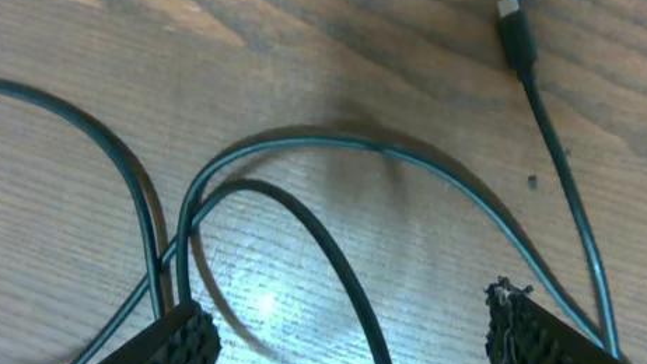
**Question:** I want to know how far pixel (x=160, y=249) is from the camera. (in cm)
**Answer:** 19.5

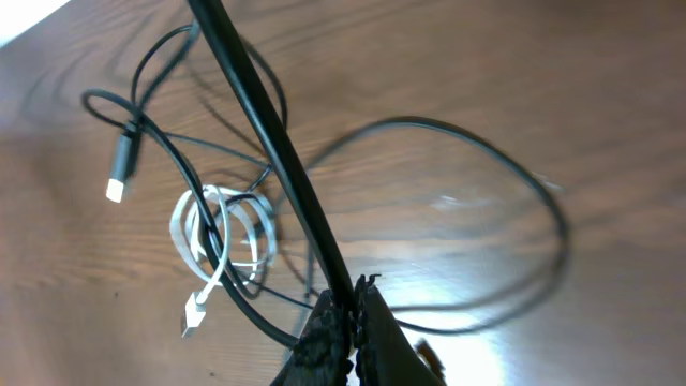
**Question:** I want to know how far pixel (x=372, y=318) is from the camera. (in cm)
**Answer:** 7.4

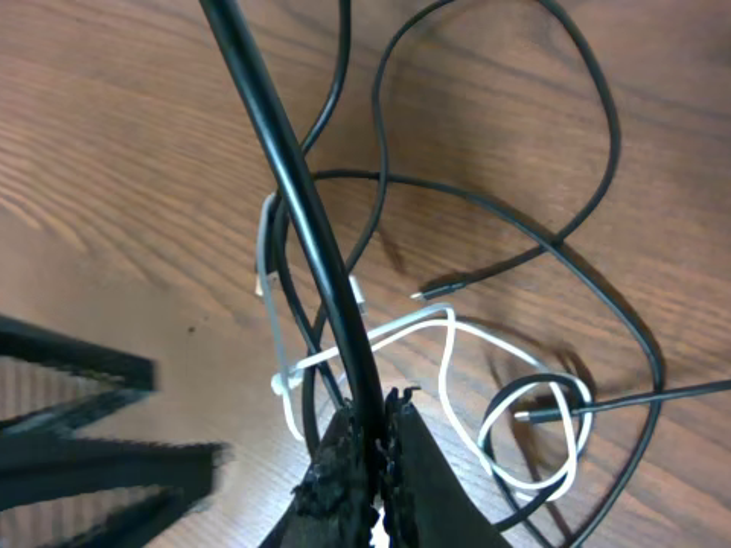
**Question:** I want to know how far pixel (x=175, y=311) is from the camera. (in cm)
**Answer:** 37.4

